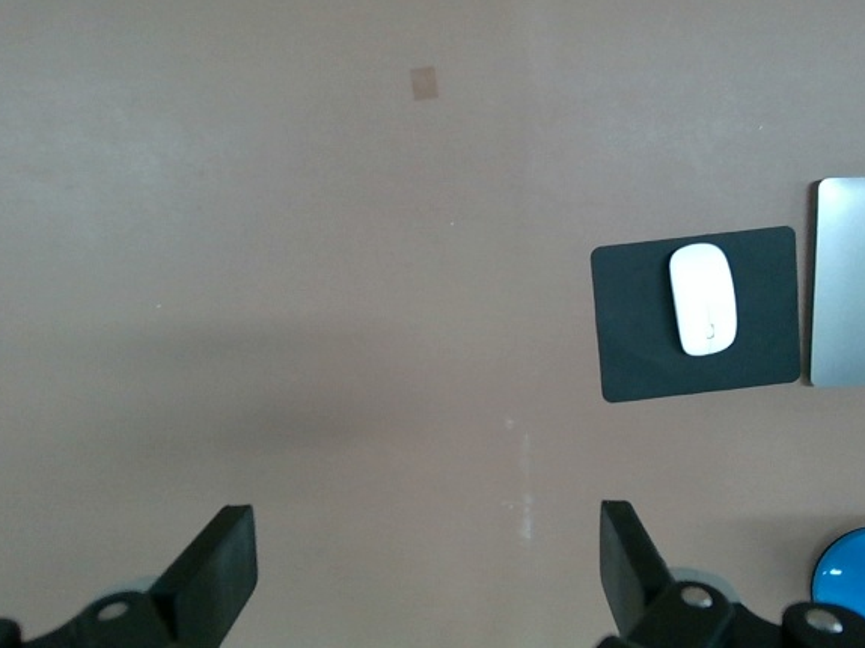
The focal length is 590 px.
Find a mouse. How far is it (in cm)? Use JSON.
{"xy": [701, 282], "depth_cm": 57.0}
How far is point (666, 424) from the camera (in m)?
0.609
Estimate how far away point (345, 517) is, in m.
0.622
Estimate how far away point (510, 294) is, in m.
0.588
